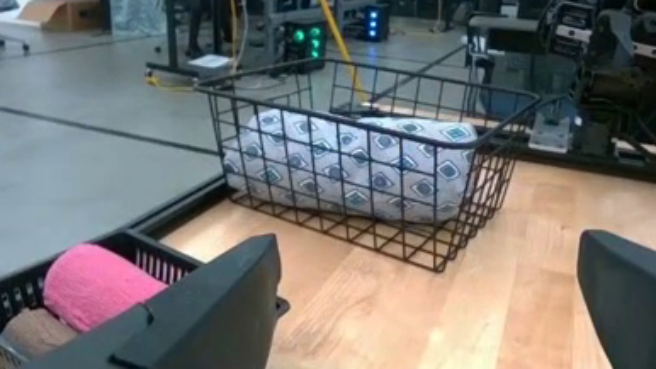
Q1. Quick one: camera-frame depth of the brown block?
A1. ~28.6 cm

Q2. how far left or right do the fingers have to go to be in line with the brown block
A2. left by 19.0 cm

